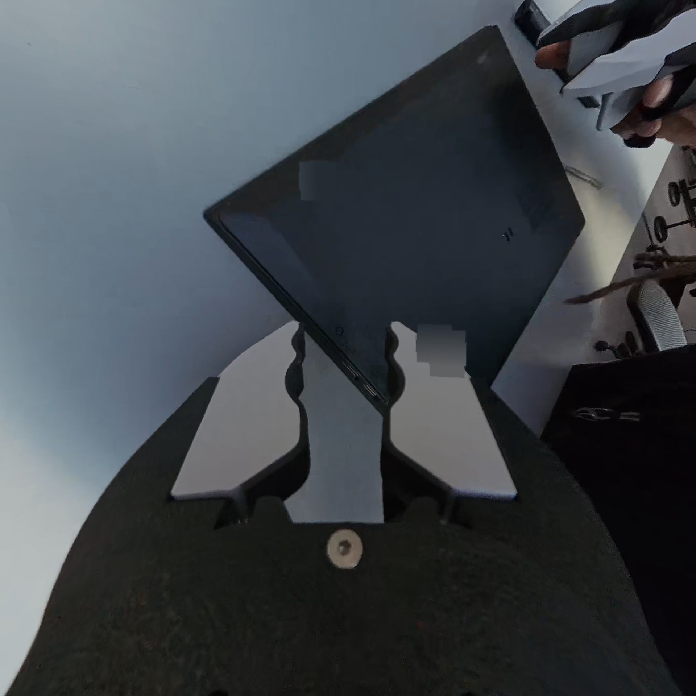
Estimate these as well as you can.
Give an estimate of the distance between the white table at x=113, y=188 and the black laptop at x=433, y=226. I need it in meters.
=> 0.182
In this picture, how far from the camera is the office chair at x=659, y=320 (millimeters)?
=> 431
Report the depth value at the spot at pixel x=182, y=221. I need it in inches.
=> 5.7
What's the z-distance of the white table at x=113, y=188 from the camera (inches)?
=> 5.2
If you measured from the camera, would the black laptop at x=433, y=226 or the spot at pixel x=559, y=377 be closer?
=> black laptop at x=433, y=226
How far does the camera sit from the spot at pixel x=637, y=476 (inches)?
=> 8.9
